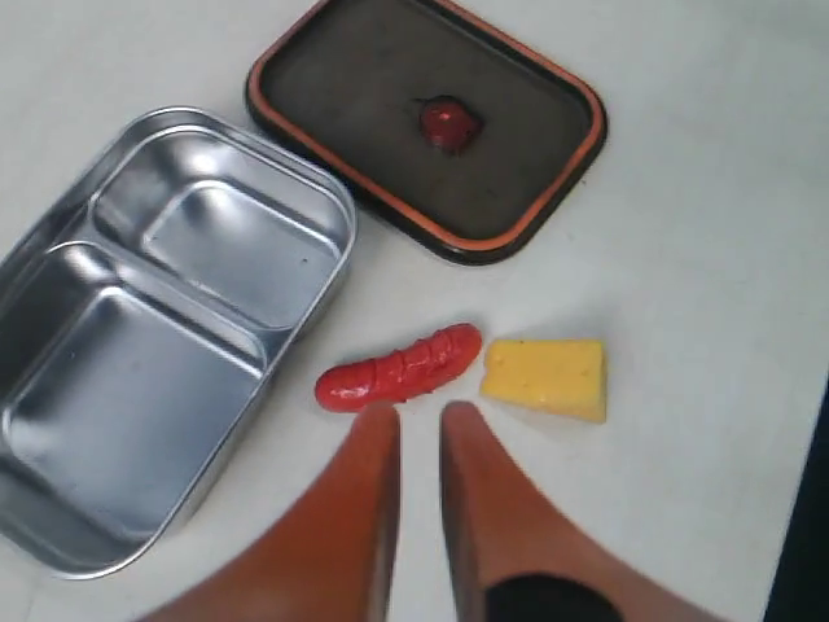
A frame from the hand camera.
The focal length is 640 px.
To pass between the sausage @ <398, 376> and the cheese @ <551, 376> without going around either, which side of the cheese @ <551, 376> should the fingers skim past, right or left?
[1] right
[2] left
2
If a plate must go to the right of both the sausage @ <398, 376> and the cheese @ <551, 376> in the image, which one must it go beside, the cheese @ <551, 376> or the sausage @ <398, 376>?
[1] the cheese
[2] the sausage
1
